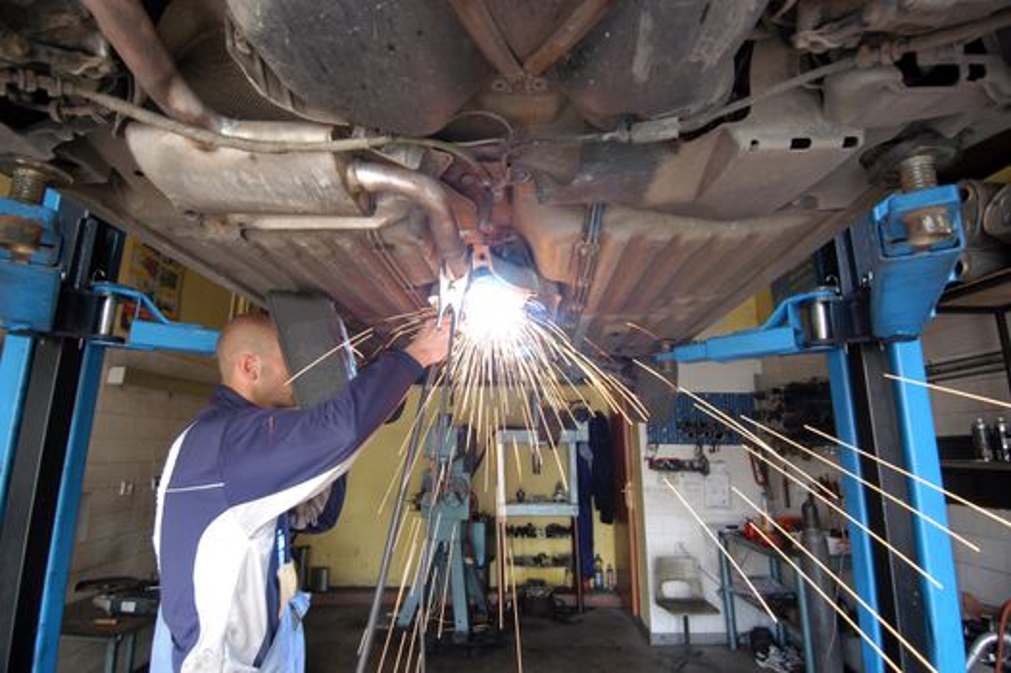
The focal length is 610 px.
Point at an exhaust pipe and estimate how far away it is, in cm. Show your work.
Position in the image: (423, 199)
Edge pixels: (352, 162), (466, 252)
Span in pixels = √((466 − 352)² + (252 − 162)²) = 145 px
Real span ≈ 30.0 cm
Distance from the camera = focal length × real span / span in pixels = 610 × 30.0 / 145 = 126.2 cm
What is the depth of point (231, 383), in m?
1.599
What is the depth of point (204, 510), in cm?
139.8
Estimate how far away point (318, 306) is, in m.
1.598
